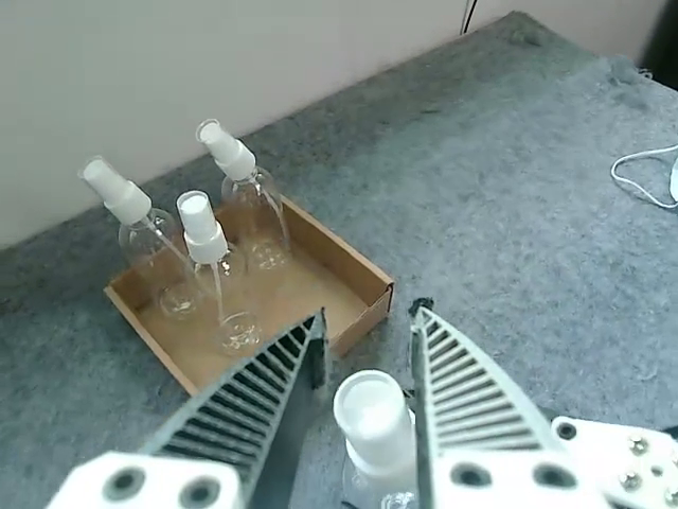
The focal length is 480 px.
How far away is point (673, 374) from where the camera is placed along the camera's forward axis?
0.343 meters

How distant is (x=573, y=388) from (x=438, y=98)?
0.357 meters

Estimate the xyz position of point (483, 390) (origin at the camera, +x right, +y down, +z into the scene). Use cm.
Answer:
(2.9, 2.7, 9.5)

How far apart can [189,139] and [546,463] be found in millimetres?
478

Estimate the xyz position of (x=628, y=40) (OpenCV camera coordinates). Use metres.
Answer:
(0.615, -0.451, 1.013)

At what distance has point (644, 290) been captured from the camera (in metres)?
0.389

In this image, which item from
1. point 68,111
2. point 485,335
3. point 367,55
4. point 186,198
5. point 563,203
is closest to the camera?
point 186,198

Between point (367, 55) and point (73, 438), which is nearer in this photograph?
point (73, 438)

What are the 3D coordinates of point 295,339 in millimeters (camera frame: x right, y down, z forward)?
(-11, 21, 119)

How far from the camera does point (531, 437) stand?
83mm

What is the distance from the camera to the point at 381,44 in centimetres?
58.0

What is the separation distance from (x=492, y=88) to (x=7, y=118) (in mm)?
490

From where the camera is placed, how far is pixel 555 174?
18.84 inches

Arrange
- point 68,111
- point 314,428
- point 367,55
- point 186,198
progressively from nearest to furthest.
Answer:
point 186,198 → point 314,428 → point 68,111 → point 367,55

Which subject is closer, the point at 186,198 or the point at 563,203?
the point at 186,198

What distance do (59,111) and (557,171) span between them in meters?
0.459

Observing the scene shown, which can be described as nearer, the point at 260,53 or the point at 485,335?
the point at 485,335

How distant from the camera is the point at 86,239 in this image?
438 mm

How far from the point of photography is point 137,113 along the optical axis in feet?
1.446

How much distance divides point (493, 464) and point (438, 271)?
335mm

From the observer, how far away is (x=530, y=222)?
0.436m

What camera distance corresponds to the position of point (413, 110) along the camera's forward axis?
54.4 cm

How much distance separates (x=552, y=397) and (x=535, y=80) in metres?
0.401
